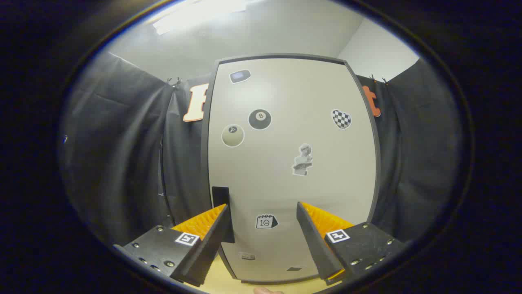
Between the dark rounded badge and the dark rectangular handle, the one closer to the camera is the dark rectangular handle.
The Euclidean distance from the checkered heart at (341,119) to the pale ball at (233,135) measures 8 in.
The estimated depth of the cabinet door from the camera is 8 in.
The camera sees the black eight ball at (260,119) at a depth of 9 in.
